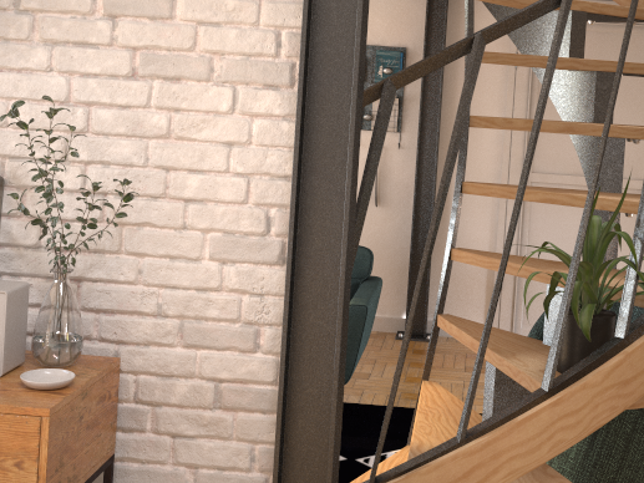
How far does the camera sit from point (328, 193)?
2.61 metres

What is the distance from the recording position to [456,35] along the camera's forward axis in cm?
718

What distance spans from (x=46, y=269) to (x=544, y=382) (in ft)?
4.21

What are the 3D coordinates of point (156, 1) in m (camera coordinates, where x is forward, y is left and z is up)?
(2.65, 0.40, 0.58)

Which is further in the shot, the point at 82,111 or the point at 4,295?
the point at 82,111

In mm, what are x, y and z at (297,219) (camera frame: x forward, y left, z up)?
(2614, 57, 52)

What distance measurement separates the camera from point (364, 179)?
2.81 m

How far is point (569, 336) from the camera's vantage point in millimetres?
3059

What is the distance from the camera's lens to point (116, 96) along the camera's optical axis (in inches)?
106

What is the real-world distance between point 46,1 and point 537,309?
5201 mm

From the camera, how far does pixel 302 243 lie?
104 inches

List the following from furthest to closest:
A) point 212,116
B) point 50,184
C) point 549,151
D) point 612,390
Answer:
point 549,151 → point 612,390 → point 212,116 → point 50,184

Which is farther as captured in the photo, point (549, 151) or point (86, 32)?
point (549, 151)

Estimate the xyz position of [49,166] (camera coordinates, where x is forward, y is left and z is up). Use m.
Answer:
(2.75, 0.66, 0.19)

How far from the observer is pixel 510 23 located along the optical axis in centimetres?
272

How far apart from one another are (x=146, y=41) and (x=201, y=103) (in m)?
0.20

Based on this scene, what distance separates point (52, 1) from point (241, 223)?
703mm

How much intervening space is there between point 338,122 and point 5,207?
844 mm

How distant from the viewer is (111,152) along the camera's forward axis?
8.92ft

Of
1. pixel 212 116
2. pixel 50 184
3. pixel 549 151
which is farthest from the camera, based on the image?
pixel 549 151

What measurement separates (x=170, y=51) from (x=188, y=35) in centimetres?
6

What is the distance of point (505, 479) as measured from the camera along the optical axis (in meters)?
2.83

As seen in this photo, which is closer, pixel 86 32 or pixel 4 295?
pixel 4 295
